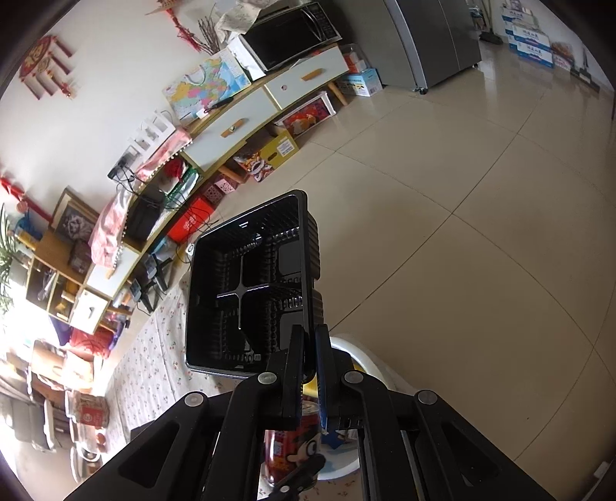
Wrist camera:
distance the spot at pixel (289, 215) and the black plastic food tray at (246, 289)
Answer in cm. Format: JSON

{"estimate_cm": 5.7}

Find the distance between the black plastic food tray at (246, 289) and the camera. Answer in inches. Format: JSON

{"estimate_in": 5.9}

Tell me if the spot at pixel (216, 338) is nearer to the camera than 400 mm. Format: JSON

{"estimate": true}

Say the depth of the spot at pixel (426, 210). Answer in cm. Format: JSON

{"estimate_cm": 62.3}

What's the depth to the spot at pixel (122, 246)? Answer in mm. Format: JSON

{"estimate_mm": 919}

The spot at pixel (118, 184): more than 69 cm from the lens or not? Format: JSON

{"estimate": true}

